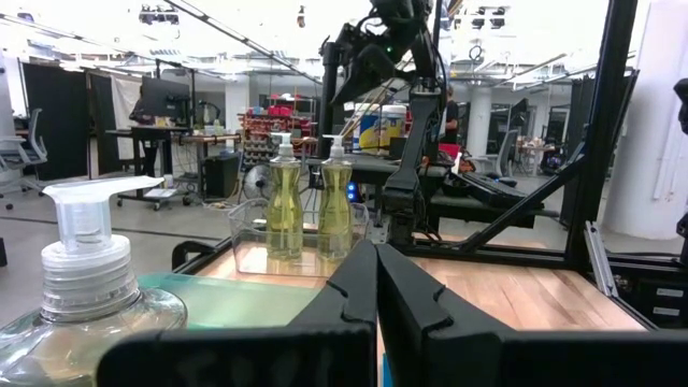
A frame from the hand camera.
claw tip to the soap bottle located at [97, 310] distance (cm): 10.7
